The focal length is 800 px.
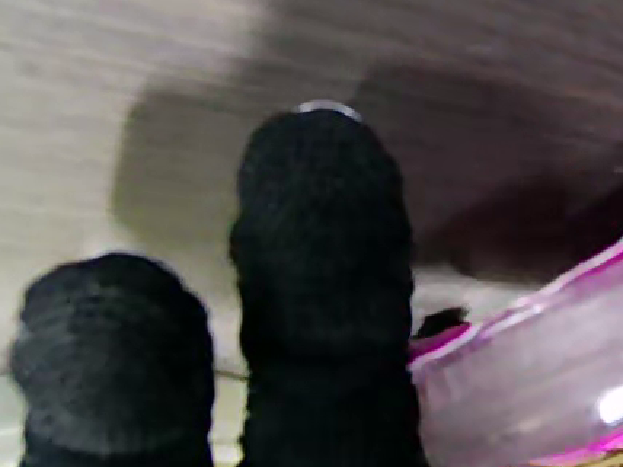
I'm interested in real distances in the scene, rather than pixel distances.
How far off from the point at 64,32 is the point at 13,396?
0.089 m

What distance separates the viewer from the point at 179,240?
11.8 cm

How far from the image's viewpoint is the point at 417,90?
0.093 metres

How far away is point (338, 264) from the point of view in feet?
0.271

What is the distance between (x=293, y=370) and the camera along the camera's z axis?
3.44 inches

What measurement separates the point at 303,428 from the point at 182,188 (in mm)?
36

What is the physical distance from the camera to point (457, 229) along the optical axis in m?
0.124

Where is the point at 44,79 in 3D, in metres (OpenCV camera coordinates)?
(-0.026, -0.016, 0.086)

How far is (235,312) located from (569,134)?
0.065 meters

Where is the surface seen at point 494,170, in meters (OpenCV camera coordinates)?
(0.026, -0.009, 0.110)

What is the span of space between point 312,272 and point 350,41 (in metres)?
0.025

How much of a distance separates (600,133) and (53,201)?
0.072 metres

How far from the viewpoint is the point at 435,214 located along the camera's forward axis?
119 millimetres

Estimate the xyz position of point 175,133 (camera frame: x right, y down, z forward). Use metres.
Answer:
(-0.015, -0.012, 0.096)

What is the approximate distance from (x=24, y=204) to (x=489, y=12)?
0.062 m

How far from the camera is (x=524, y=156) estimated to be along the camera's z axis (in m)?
0.108

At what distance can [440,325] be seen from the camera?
0.514 ft

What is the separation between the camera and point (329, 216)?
0.082 metres
